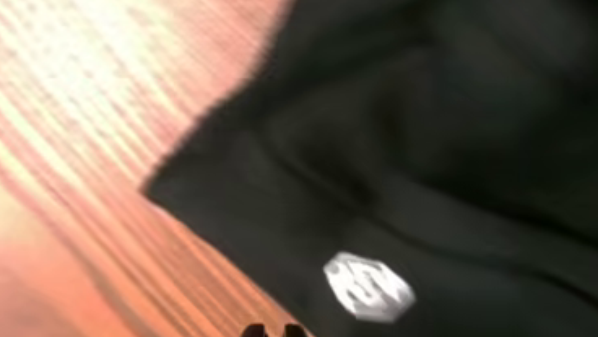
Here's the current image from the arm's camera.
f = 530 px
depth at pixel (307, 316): 20 cm
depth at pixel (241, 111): 19 cm
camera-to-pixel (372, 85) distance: 18 cm
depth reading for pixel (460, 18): 15 cm
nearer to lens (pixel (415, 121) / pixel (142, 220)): pixel (415, 121)
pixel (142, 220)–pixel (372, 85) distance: 12 cm
